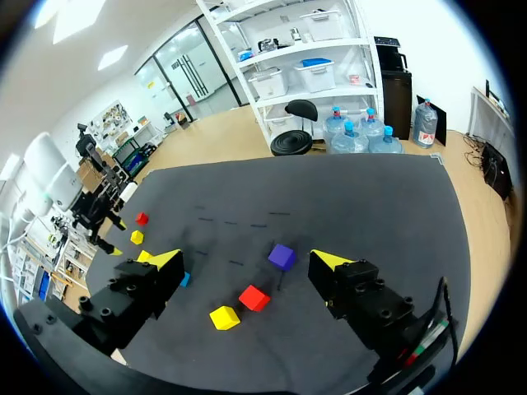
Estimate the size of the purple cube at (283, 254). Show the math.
Physical size: about 3.3 cm
Edge pixels: (277, 266), (288, 247)
Apparent size = sqrt((288 - 277)^2 + (266 - 247)^2) = 22 px
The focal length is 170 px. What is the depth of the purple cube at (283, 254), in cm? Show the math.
Depth = focal length * physical size / apparent size = 170 * 3.3 / 22 = 25.5 cm
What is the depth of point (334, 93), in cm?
110.0
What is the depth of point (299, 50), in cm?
94.7
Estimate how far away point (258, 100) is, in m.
1.436
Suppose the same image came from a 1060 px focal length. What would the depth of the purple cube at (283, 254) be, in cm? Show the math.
Depth = focal length * physical size / apparent size = 1060 * 3.3 / 22 = 159.0 cm
